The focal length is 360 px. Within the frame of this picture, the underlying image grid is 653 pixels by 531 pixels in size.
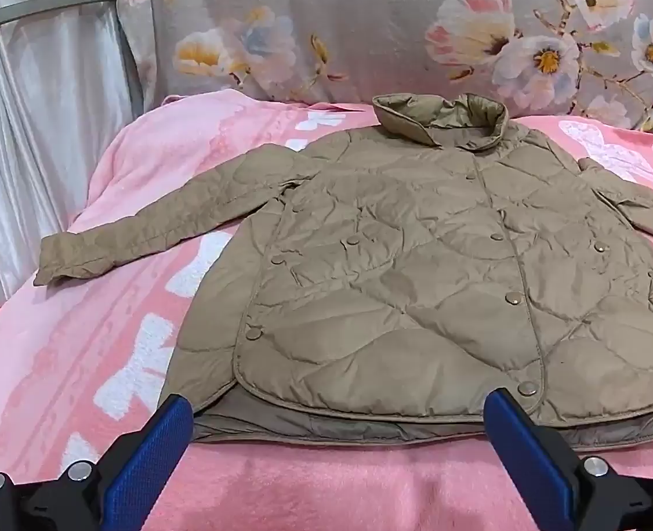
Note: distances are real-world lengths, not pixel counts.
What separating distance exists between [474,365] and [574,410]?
76 mm

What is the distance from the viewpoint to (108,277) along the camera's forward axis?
0.399m

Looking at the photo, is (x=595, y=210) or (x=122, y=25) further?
(x=122, y=25)

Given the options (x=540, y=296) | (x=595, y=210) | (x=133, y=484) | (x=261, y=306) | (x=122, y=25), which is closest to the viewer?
(x=133, y=484)

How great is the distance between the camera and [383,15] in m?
0.550

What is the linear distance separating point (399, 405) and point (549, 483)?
0.141 m

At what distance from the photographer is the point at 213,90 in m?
0.749

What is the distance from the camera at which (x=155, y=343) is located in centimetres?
30.8

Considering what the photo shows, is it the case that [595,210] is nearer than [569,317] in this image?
No

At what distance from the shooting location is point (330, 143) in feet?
1.880

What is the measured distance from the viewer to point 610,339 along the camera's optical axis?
210 mm

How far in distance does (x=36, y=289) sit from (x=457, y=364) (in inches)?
21.72

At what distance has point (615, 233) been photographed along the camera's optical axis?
312mm

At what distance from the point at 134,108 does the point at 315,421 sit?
0.800 m

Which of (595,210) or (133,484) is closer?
(133,484)

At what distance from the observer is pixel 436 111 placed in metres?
0.582

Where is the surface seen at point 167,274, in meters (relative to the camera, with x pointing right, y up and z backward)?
(-0.185, -0.008, -0.387)

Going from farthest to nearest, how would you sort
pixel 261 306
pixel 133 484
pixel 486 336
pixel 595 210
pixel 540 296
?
pixel 595 210, pixel 261 306, pixel 540 296, pixel 486 336, pixel 133 484

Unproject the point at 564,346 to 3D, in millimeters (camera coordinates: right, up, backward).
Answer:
(174, -57, -213)

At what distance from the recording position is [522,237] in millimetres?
321

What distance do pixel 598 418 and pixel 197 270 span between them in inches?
15.72

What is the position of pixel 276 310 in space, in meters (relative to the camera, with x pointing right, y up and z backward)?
(-0.042, -0.037, -0.297)

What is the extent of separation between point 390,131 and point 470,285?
1.302 feet
